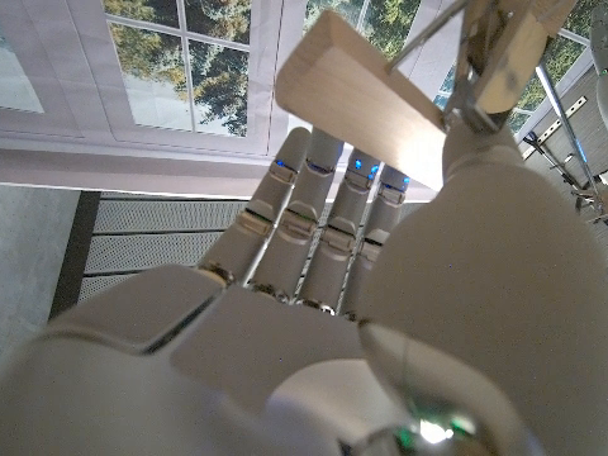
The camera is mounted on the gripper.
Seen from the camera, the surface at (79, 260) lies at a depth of 56.1 in.
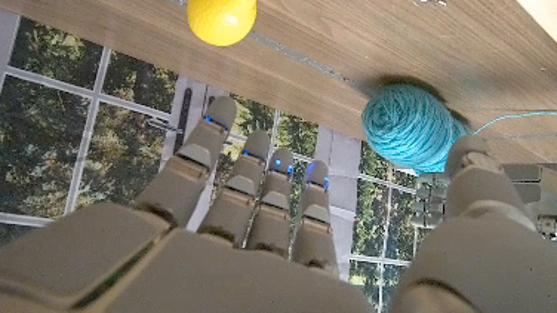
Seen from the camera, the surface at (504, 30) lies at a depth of 12.3 in.
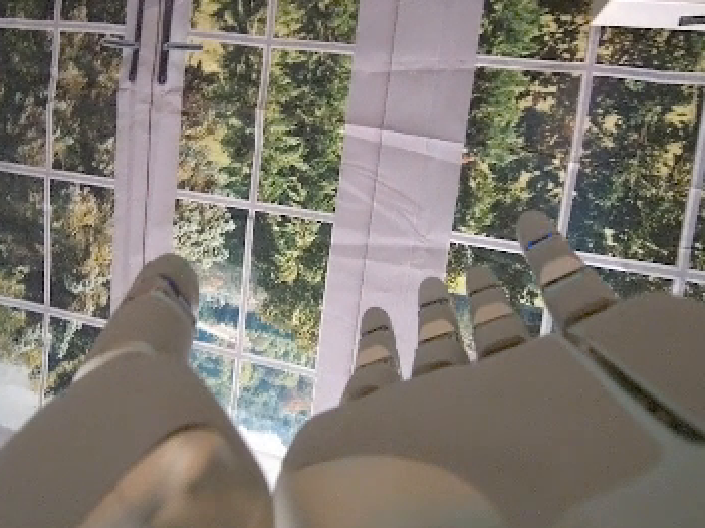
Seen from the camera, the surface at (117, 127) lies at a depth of 25.2 in.
